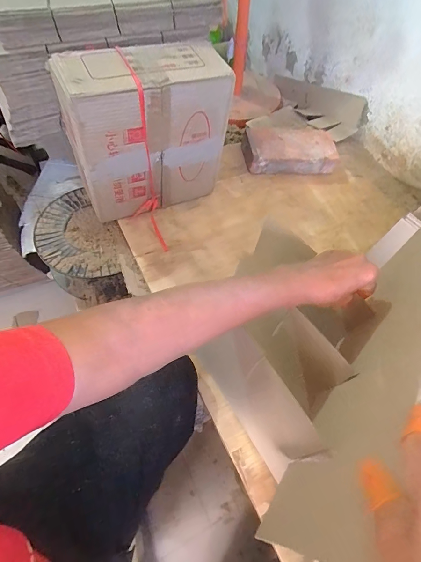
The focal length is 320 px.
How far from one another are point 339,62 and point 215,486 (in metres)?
1.137

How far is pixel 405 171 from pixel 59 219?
0.872 m

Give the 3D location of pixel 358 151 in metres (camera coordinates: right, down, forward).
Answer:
(0.417, -0.366, 0.893)

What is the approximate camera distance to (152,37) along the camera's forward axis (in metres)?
0.536

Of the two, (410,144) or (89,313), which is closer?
(89,313)

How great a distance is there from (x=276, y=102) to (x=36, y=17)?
2.710 ft

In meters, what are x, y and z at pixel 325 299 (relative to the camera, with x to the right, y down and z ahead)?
(0.133, 0.021, 0.365)

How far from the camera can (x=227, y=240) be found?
2.306 feet

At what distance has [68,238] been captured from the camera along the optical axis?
2.202 feet

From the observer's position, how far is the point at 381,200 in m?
0.813

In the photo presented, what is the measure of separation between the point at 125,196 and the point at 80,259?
0.158 meters

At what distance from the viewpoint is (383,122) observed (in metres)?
0.830

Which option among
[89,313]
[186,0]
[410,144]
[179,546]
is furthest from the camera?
[410,144]

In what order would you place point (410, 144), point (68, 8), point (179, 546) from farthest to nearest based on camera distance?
1. point (410, 144)
2. point (179, 546)
3. point (68, 8)

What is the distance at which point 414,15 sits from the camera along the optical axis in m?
0.696

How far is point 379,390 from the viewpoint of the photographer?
1.012 ft

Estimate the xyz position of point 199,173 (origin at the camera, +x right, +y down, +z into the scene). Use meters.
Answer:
(-0.025, -0.231, 0.677)

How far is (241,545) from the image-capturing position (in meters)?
0.710

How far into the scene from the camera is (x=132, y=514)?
1.299 ft

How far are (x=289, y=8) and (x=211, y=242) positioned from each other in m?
0.870

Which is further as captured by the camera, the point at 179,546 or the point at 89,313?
the point at 179,546

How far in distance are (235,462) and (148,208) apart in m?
0.511

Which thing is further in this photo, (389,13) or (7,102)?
(389,13)
